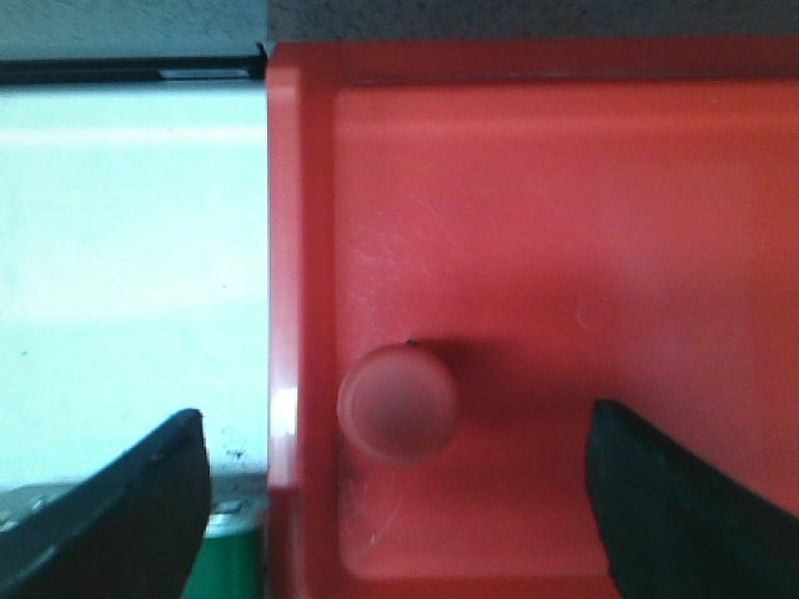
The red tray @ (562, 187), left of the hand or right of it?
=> right
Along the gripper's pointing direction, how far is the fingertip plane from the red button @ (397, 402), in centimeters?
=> around 6.5 cm
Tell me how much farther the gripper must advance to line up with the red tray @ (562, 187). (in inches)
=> around 6.9 in
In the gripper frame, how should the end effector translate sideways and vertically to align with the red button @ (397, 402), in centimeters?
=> left 0.3 cm, then down 2.8 cm
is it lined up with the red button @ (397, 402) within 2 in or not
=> yes
